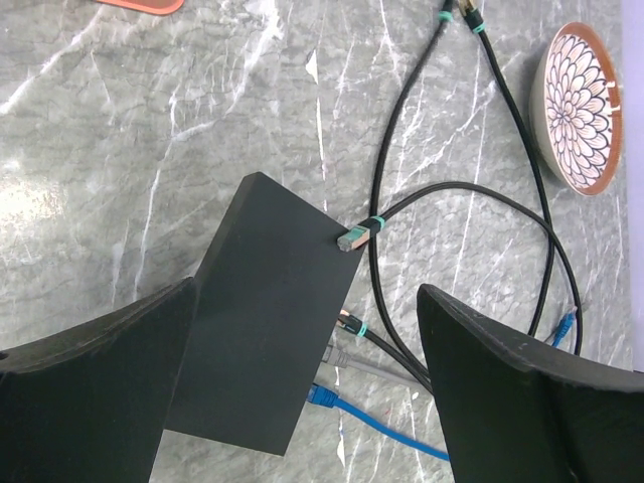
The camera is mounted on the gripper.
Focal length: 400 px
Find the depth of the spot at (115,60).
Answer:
22.5 centimeters
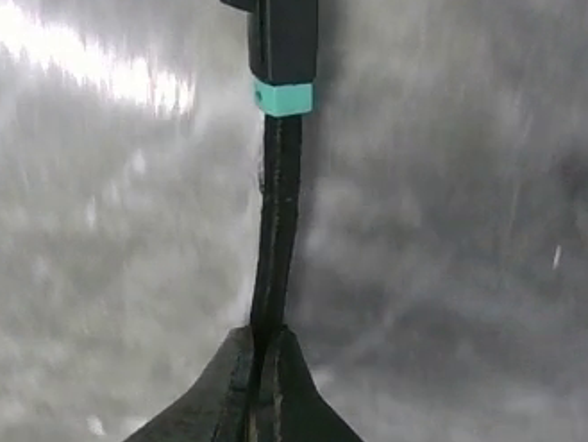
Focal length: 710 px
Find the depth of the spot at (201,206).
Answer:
13.7 centimeters
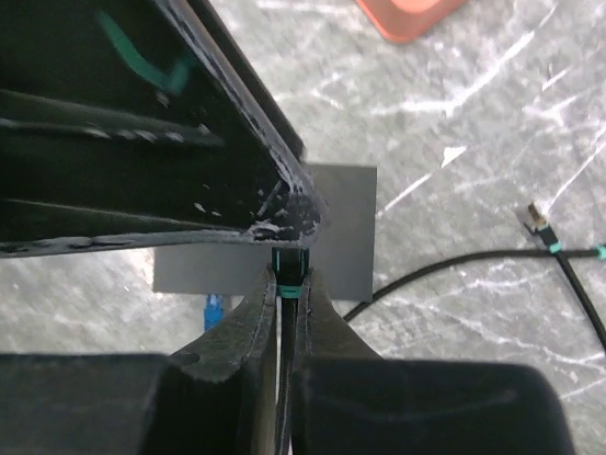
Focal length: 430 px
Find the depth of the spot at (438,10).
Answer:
32.7 centimeters
